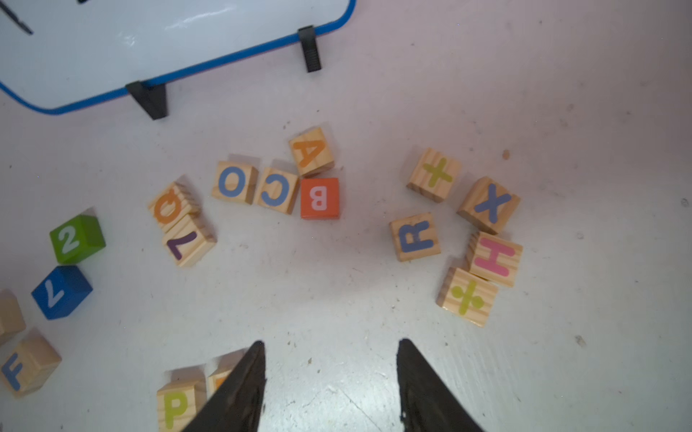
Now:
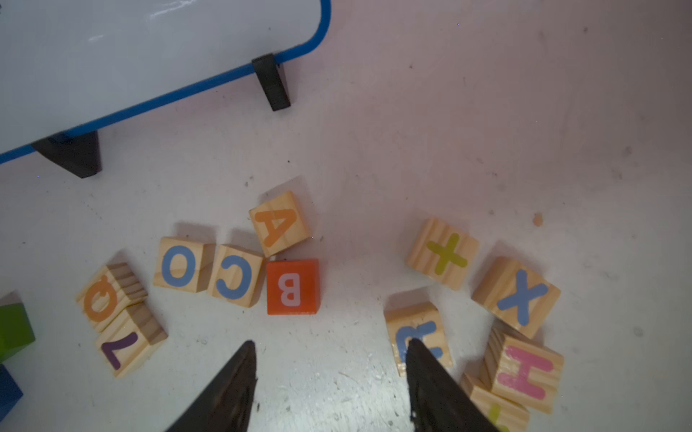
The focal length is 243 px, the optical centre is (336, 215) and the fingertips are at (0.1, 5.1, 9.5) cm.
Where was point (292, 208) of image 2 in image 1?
[321, 139]
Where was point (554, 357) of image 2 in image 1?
[515, 245]
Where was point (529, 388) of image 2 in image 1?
[497, 269]
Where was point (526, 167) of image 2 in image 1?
[498, 117]
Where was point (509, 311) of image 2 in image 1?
[483, 213]
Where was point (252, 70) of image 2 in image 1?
[296, 39]
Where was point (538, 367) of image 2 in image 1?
[504, 252]
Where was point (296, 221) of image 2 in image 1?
[324, 149]
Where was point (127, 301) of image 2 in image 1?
[189, 208]
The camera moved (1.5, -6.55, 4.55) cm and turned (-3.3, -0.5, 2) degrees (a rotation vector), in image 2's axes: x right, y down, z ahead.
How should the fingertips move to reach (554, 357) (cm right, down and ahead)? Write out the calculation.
In image 1: (515, 245)
Lens distortion: small
Corrected for the turn = (515, 245) rotated by (3.3, 0.5, -2) degrees = (518, 225)
Disparity in y = 225 - 357 = -132 px
Pixels from centre = 225 - 215 = 10 px
Depth = (focal length * move down - pixels from centre * move ahead) / disparity = (243 * (-6.55) - 10 * 4.55) / (-132) = (-1591.65 - 45.5) / (-132) = -1637.15 / (-132) = 12.4 cm
Right of the camera ~ 11.2 cm
Down from the camera ~ 6.8 cm
From the fingertips = (right, down, depth) - fingertips = (11.2, 6.8, 12.4) - (0.1, 5.1, 9.5) = (11.1, 1.7, 2.9) cm
Would the fingertips close on that exact spot? no
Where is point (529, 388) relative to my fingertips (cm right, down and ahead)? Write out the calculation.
In image 1: (497, 269)
Lens distortion: small
Corrected for the turn = (497, 269) rotated by (3.3, 0.5, -2) degrees = (500, 249)
Disparity in y = 249 - 388 = -139 px
Pixels from centre = 249 - 215 = 34 px
Depth = (focal length * move down - pixels from centre * move ahead) / disparity = (243 * (-6.55) - 34 * 4.55) / (-139) = (-1591.65 - 154.7) / (-139) = -1746.35 / (-139) = 12.6 cm
Right of the camera ~ 10.1 cm
Down from the camera ~ 8.5 cm
From the fingertips = (right, down, depth) - fingertips = (10.1, 8.5, 12.6) - (0.1, 5.1, 9.5) = (10.0, 3.4, 3.1) cm
Would the fingertips close on that exact spot? no
